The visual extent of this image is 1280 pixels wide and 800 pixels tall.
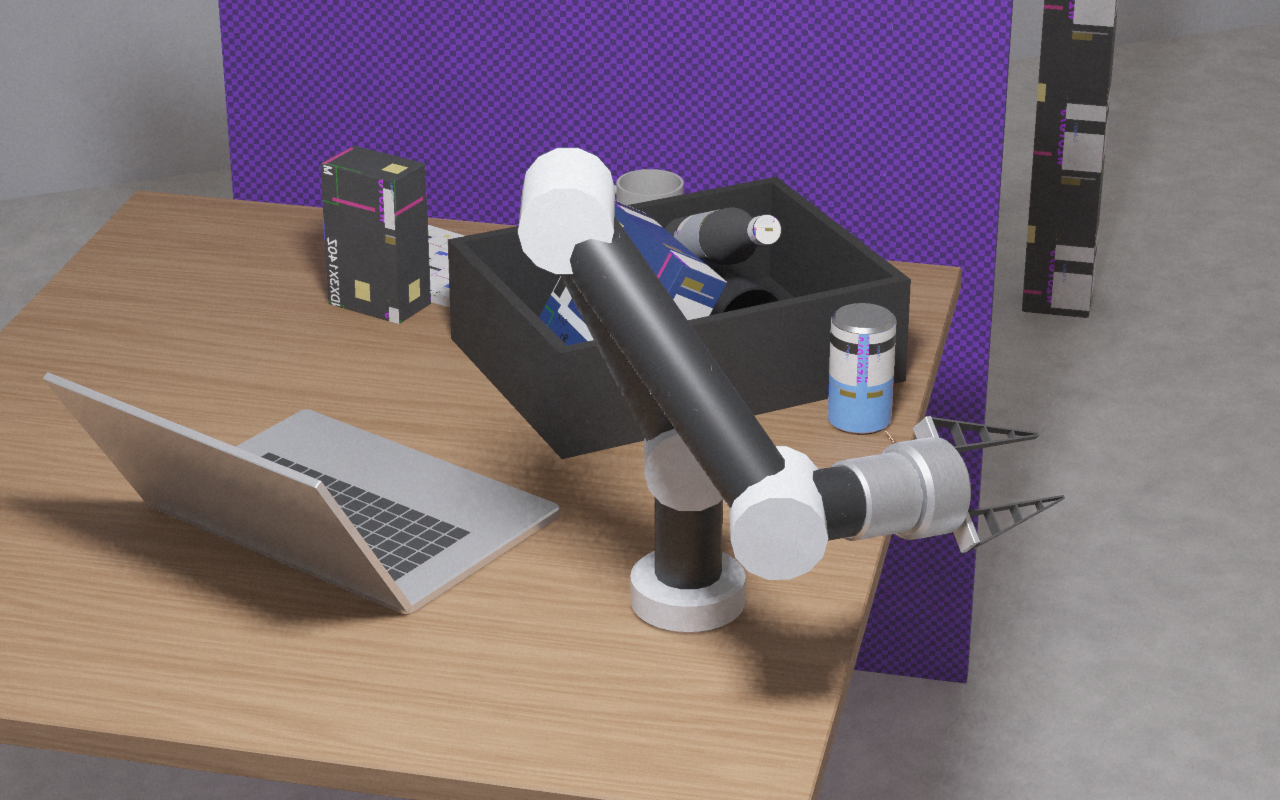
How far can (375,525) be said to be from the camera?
2.622m

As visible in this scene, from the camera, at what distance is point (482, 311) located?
2.892 m

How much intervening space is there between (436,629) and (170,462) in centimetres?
29.1

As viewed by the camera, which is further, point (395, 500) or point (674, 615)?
point (395, 500)

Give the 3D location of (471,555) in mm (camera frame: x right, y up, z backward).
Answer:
(-158, -146, -2575)

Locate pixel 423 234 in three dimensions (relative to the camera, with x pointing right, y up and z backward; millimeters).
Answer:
(-240, 183, -3032)

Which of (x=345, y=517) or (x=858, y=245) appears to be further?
(x=858, y=245)

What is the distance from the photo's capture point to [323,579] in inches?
100.55

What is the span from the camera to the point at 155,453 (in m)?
2.517

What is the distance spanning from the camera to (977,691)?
3.814 metres

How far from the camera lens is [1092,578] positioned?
4.079m

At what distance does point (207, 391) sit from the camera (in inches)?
113.93

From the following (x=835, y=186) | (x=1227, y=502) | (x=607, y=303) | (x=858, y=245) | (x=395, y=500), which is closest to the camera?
(x=607, y=303)

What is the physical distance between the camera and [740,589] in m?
2.487

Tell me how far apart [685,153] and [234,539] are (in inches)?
44.67

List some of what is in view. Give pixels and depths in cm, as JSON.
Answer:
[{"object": "bottle", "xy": [724, 235], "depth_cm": 288.0}, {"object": "can", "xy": [861, 368], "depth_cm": 276.9}]

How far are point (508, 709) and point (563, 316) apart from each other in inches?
25.73

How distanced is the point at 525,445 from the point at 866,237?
0.902m
